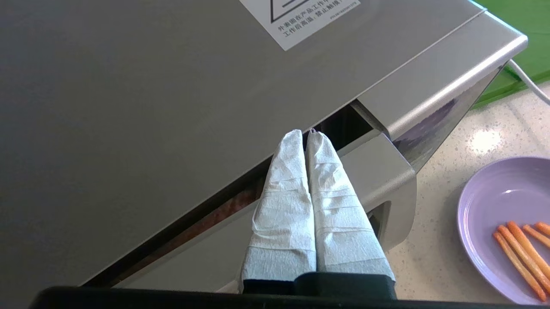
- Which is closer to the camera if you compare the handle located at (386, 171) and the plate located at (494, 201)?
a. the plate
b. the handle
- b. the handle
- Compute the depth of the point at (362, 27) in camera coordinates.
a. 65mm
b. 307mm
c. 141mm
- c. 141mm
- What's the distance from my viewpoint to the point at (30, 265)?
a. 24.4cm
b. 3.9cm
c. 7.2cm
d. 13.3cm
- d. 13.3cm
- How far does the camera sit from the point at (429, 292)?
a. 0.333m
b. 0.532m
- a. 0.333m
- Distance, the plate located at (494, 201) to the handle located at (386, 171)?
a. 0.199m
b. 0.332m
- b. 0.332m
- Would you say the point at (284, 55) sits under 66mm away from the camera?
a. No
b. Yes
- a. No
